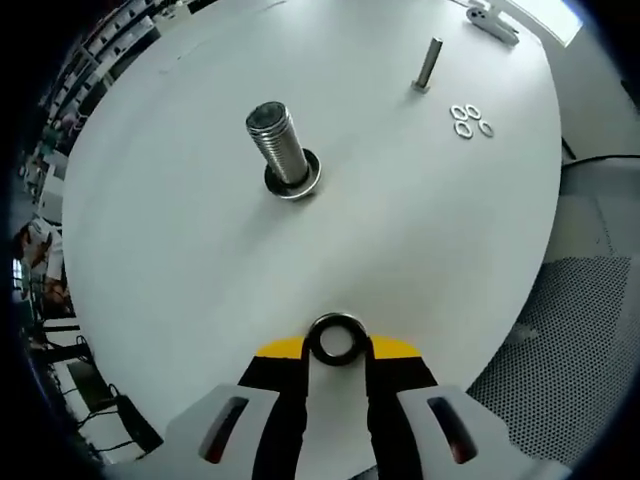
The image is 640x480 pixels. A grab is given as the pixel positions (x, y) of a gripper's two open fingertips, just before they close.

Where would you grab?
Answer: [[250, 174], [320, 139]]

